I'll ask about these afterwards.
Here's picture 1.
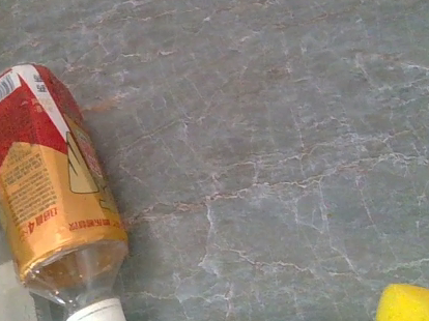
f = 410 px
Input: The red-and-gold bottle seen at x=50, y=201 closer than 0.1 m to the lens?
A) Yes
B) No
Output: B
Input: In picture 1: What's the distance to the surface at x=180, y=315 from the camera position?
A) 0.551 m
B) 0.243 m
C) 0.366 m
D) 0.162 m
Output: B
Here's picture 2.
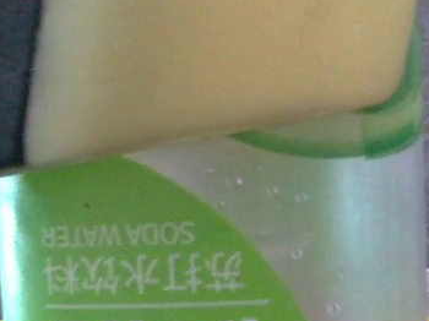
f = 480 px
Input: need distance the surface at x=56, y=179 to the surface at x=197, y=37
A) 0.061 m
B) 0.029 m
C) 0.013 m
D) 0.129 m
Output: B
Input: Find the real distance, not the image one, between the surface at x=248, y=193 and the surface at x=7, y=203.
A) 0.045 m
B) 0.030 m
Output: B
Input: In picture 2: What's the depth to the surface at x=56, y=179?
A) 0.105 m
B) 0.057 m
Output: B
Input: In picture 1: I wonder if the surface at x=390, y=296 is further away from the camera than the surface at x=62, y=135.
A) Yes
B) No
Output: B
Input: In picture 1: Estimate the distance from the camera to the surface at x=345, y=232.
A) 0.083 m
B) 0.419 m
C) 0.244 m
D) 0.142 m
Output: C
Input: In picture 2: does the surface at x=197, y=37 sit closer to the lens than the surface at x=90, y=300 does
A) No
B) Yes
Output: B
